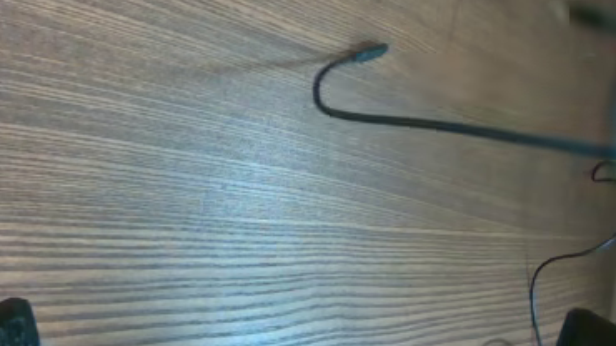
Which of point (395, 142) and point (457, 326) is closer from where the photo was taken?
point (395, 142)

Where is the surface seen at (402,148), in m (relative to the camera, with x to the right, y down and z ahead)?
(0.076, -0.020, 0.438)

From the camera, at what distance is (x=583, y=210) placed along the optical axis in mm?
683

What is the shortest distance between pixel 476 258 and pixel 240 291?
27.4 centimetres

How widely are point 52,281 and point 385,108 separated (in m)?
0.262

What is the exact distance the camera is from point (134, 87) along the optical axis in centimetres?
28.7

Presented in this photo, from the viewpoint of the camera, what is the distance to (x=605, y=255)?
74.7cm

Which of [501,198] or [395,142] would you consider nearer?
[395,142]

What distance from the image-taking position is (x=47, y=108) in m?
0.260

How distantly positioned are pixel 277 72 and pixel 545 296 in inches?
18.26

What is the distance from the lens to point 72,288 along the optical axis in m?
0.280

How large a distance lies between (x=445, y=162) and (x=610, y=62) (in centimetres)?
37.4

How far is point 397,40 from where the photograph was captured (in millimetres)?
420

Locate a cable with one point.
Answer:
(438, 125)

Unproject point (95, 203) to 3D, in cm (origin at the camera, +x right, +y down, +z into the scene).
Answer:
(-11.1, 1.6, 28.2)

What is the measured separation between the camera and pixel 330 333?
1.341ft

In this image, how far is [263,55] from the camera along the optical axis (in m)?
0.340

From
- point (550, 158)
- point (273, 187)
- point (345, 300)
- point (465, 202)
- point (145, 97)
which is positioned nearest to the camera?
point (145, 97)
